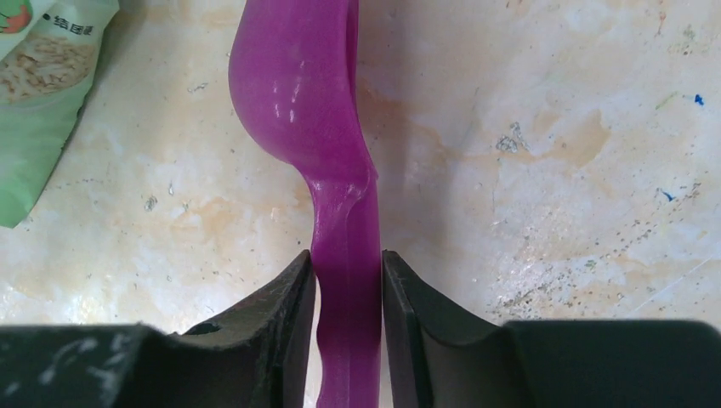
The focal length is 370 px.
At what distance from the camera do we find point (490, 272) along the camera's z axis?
150 mm

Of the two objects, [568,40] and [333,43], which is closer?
[333,43]

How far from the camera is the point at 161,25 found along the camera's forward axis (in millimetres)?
172

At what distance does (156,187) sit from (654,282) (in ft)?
0.73

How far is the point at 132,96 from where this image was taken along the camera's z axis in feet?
0.59

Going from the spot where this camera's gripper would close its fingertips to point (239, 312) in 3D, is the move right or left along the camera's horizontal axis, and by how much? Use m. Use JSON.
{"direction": "left", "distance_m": 0.024}

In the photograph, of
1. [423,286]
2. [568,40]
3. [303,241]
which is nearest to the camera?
[423,286]

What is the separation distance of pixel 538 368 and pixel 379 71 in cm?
13.8

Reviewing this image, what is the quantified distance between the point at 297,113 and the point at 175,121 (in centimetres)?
9.6

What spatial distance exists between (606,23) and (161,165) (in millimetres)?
200

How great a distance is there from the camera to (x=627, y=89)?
0.13 meters

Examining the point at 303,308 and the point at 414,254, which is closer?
the point at 303,308

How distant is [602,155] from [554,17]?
5.4 centimetres

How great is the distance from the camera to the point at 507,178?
0.14 m

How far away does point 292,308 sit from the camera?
96 mm

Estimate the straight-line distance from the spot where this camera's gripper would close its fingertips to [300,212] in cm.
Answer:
3.5

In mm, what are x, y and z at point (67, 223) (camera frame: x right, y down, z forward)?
(-162, 9, 201)

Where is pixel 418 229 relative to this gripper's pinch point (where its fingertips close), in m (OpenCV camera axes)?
(0.028, -0.011, 0.006)

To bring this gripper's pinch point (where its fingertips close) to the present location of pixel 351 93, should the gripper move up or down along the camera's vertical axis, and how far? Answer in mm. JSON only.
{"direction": "up", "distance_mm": 57}

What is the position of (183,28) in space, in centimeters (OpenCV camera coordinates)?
(-8.3, -8.3, 17.0)

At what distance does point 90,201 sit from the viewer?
0.20 metres

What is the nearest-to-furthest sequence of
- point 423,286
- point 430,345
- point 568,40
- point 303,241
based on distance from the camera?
point 430,345 < point 423,286 < point 568,40 < point 303,241

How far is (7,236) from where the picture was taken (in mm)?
214

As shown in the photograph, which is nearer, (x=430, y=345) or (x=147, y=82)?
(x=430, y=345)

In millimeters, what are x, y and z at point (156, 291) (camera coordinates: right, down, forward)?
(-107, 45, 192)

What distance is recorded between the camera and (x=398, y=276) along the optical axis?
11.2 centimetres

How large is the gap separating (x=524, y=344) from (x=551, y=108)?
127mm
